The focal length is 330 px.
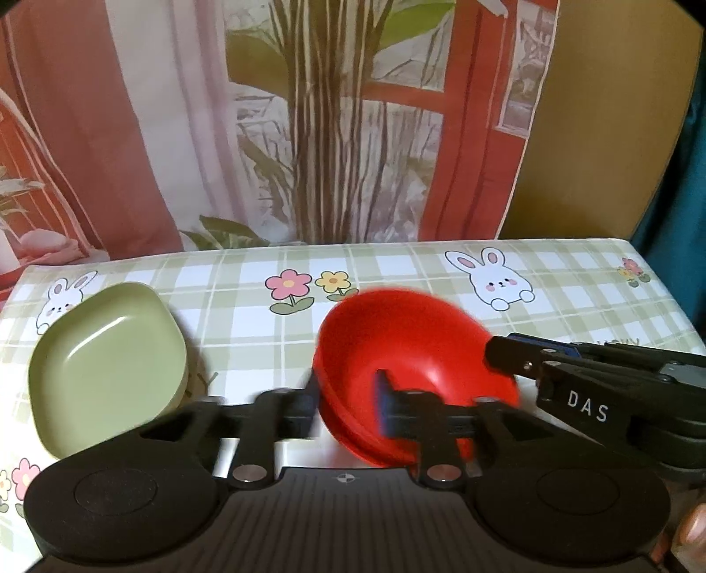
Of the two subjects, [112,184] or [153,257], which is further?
[153,257]

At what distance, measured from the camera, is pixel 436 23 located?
0.620 ft

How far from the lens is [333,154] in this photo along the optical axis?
0.932ft

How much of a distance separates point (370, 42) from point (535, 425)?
266 mm

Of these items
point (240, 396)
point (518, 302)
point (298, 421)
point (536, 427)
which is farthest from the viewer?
point (518, 302)

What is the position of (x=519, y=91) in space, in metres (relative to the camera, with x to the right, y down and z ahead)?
(0.163, -0.193, 0.239)

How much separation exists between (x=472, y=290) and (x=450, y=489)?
258 millimetres

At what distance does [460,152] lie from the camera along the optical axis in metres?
0.293

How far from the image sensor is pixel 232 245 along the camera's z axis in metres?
0.357

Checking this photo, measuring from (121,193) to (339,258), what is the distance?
234 millimetres

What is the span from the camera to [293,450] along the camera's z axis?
189 mm

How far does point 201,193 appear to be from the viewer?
0.962ft

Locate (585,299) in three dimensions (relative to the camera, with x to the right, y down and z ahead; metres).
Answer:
(0.255, 0.006, 0.287)

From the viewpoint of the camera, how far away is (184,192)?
0.286 meters

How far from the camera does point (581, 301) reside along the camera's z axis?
286 mm

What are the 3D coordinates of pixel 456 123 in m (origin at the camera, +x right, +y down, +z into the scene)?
(0.102, -0.161, 0.268)

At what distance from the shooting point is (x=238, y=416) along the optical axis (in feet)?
0.279

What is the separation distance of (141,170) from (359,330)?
0.252m

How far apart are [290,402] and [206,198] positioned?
270 mm

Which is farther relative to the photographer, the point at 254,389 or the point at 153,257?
the point at 153,257

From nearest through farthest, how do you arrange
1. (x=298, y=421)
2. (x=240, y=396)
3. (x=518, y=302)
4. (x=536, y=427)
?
(x=536, y=427), (x=298, y=421), (x=240, y=396), (x=518, y=302)

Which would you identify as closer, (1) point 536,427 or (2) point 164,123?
(1) point 536,427

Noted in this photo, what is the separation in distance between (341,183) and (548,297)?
237 mm
